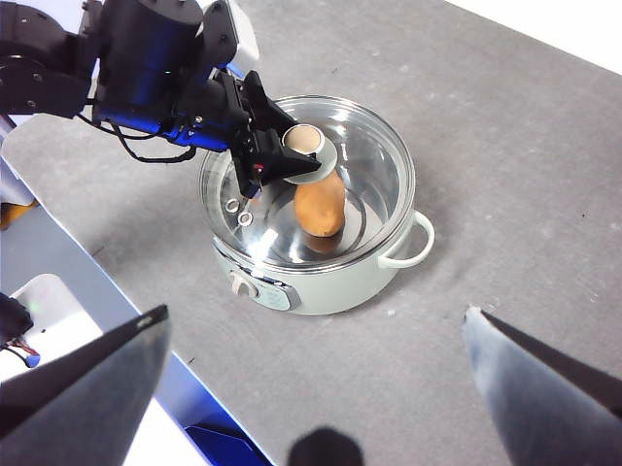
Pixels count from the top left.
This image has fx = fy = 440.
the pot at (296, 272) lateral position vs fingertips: left by 2.1 centimeters
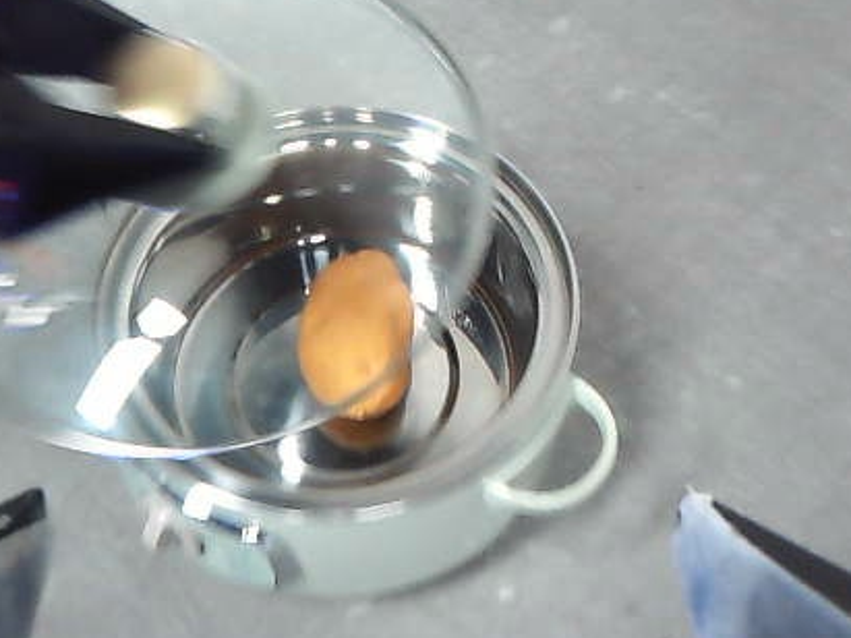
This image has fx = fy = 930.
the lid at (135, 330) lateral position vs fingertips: left by 11.6 centimeters
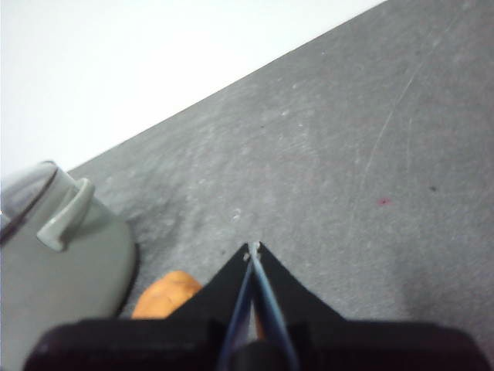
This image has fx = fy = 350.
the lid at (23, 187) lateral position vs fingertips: left by 27.6 centimeters
